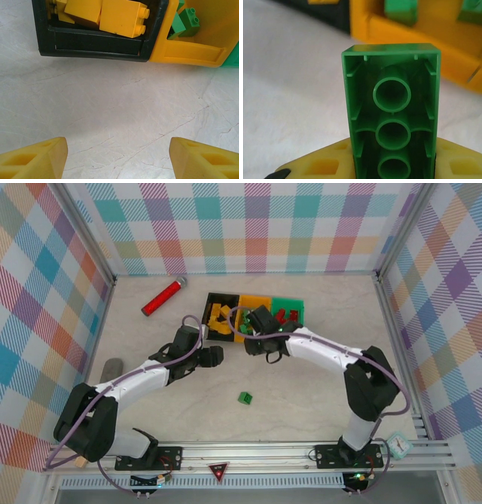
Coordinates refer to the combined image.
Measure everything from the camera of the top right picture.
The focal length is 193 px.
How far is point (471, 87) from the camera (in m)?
0.15
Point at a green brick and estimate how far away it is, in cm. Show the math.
Location: (393, 104)
Endpoints: (348, 118), (437, 118)
Span in the image = 437 − 348 = 89 px
Real span ≈ 3.2 cm
Distance = focal length × real span / span in the image = 193 × 3.2 / 89 = 6.9 cm
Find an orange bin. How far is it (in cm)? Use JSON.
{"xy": [452, 48], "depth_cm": 14.3}
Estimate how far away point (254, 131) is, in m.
0.22
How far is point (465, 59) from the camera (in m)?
0.14
